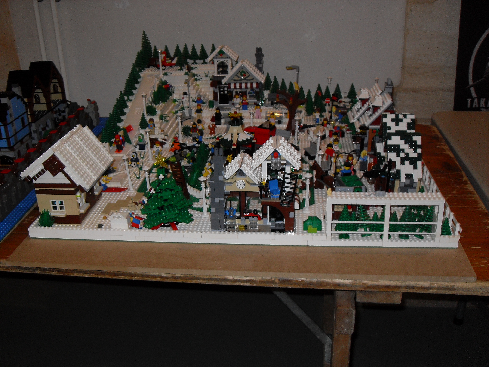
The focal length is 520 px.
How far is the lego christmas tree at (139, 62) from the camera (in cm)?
159.4
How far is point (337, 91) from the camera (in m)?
1.651
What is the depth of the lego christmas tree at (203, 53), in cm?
166.6
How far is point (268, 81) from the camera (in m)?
1.660
